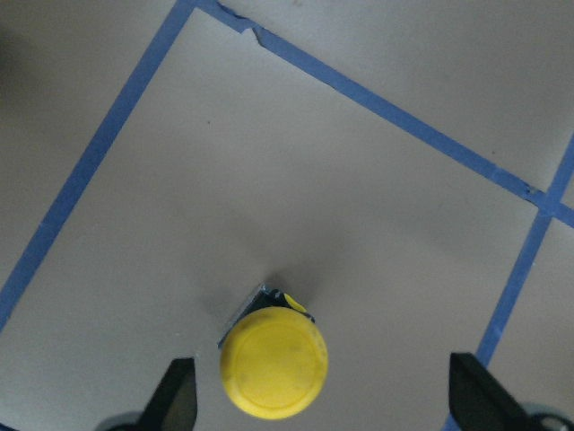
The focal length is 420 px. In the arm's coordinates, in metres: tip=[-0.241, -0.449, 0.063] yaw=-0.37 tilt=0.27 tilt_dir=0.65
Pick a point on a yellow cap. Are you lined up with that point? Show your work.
Yellow cap: at (273, 364)
Spot straight below the gripper: (317, 363)
Error right in the image: about -0.017 m
Error up in the image: about 0.001 m
Image right, in the arm's axes = (cos(yaw), sin(yaw)) = (cos(-0.37), sin(-0.37)) = (0.932, -0.362)
Image up, in the arm's axes = (-sin(yaw), cos(yaw)) = (0.362, 0.932)
Move = error right * image right + error up * image up = -0.017 * (0.932, -0.362) + 0.001 * (0.362, 0.932) = (-0.015, 0.007) m
Goal = tip + move = (-0.241, -0.449) + (-0.015, 0.007) = (-0.256, -0.442) m
Distance to move = sqrt((-0.015)^2 + 0.007^2) = 0.017 m
Lined up (within 0.02 m)? 0.017 < 0.02, so yes
